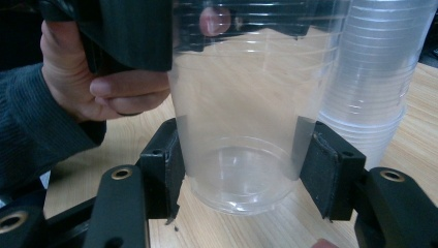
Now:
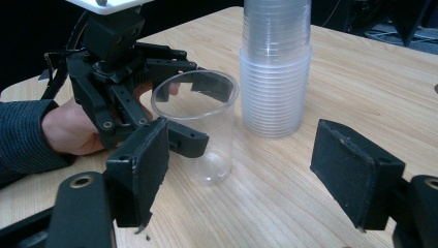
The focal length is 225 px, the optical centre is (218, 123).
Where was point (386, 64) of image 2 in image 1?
out of view
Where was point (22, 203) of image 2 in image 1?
hidden
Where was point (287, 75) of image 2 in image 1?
[369, 136]
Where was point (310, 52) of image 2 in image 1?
[401, 110]
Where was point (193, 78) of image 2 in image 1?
moved
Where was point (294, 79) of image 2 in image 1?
[377, 139]
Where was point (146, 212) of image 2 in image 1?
on the gripper
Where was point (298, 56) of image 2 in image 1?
[386, 116]
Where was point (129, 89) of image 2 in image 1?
moved
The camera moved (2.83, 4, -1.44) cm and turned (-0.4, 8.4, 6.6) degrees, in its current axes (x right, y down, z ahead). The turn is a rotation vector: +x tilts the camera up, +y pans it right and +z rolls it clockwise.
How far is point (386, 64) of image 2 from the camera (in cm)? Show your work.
Match in image 1: out of view, so can't triangulate
Depth ≈ 34.1 cm
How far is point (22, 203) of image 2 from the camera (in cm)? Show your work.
Match in image 1: hidden, so can't triangulate
Depth ≈ 23.3 cm
